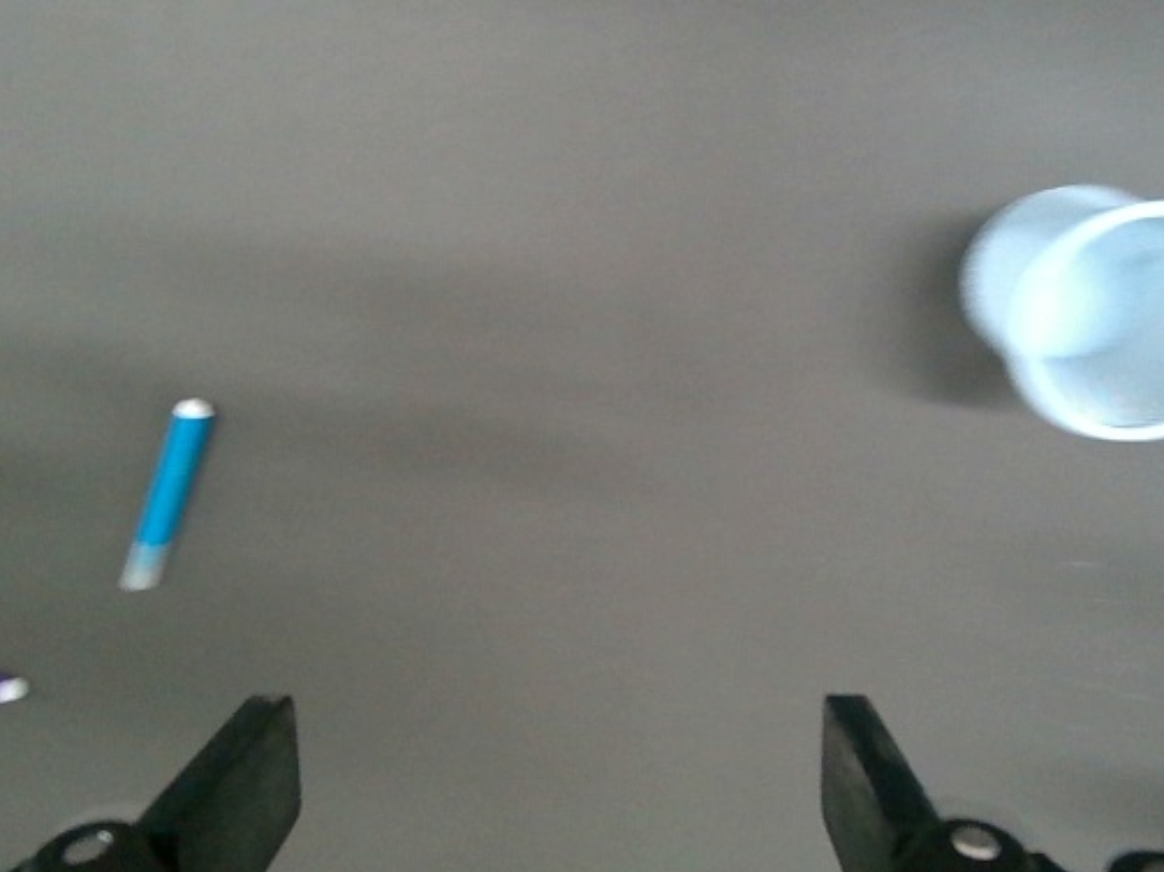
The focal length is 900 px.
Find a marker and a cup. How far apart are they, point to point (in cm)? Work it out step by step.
Marker: pixel (190, 424), depth ≈ 49.8 cm
Cup: pixel (1137, 315), depth ≈ 40.1 cm
Offset across the image ≈ 47.4 cm
Depth offset = 49.8 - 40.1 = 9.7 cm
Total distance = sqrt(offset across the image^2 + depth offset^2) = sqrt(47.4^2 + 9.7^2) = 48.4 cm
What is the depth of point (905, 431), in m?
0.448
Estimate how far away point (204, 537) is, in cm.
53.0
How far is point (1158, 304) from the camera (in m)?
0.390
